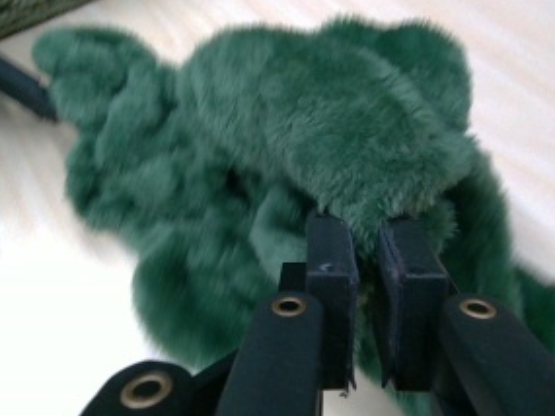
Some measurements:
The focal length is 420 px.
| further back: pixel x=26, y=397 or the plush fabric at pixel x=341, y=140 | pixel x=26, y=397 |
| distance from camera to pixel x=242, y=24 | 287 millimetres |
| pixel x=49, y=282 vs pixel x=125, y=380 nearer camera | pixel x=125, y=380 |
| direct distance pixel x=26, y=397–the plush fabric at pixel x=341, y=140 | 172 millimetres |
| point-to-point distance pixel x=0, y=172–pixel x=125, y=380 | 233 millimetres |
